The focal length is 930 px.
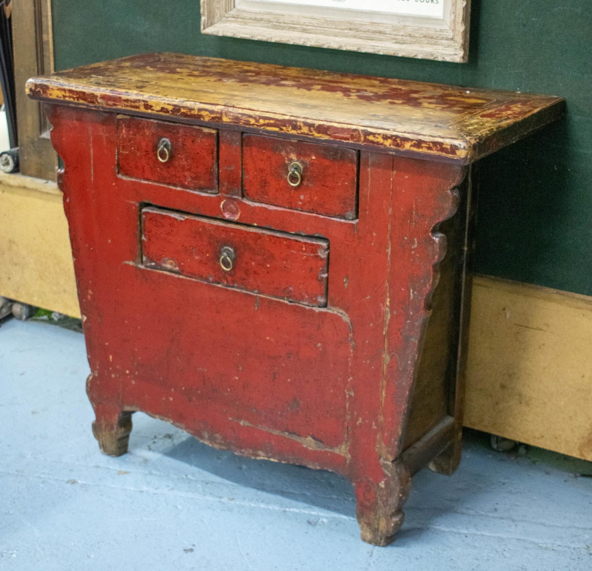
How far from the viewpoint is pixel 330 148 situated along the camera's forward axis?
2053 millimetres

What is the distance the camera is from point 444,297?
2436 mm

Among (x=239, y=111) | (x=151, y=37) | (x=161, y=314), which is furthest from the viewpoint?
(x=151, y=37)

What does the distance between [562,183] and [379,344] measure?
68cm

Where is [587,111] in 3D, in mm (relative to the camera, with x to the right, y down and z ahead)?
(725, -434, 2320)

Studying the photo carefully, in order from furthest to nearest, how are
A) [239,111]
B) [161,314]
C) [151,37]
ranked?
[151,37], [161,314], [239,111]

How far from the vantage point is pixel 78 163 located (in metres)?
2.45

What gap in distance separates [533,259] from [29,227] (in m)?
1.90

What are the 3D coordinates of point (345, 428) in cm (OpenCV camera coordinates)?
(12, 35, 231)

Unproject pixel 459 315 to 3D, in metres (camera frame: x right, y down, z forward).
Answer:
(0.44, 0.08, 2.53)

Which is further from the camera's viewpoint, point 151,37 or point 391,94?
point 151,37

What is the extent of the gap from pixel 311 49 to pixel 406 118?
728mm

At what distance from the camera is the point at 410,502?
2574 mm

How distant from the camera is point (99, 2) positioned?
304 centimetres

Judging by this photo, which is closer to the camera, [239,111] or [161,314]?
[239,111]

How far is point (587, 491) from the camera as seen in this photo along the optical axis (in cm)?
262

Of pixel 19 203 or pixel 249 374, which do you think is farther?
pixel 19 203

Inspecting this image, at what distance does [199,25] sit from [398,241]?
117cm

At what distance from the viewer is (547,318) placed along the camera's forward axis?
8.39 feet

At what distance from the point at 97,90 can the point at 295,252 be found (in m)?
0.63

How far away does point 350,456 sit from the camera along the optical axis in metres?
2.32

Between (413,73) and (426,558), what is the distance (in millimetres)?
1271

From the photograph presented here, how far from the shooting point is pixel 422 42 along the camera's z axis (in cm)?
245
